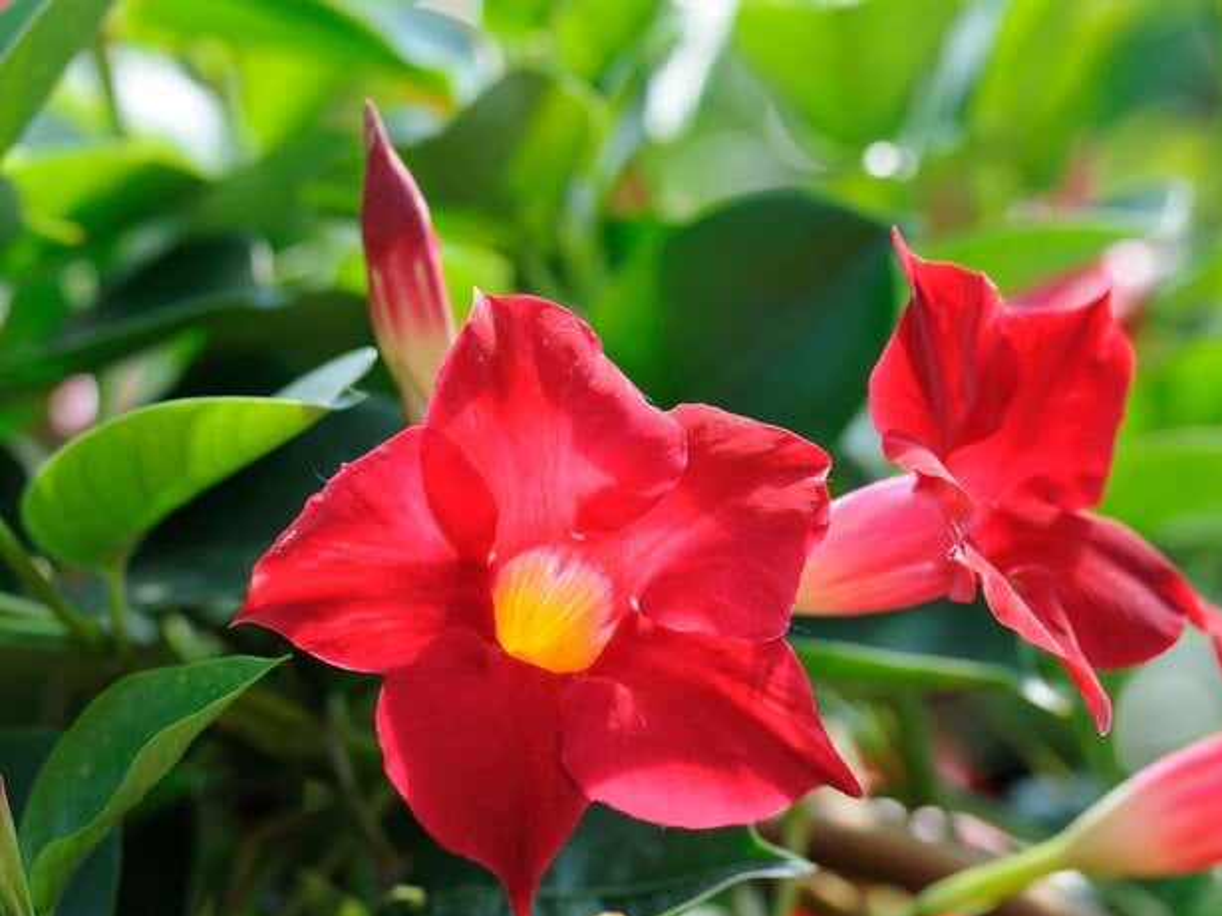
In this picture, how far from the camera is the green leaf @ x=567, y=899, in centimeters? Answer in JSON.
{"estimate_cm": 33.7}
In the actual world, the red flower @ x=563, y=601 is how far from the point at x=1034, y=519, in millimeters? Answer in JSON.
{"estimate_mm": 60}
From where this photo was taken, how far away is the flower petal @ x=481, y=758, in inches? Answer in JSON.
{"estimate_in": 11.7}
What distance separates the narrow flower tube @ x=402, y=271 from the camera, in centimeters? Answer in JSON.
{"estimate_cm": 32.8}
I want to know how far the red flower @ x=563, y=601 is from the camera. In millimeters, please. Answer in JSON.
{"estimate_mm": 315}
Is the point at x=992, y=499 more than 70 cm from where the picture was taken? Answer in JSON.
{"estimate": false}
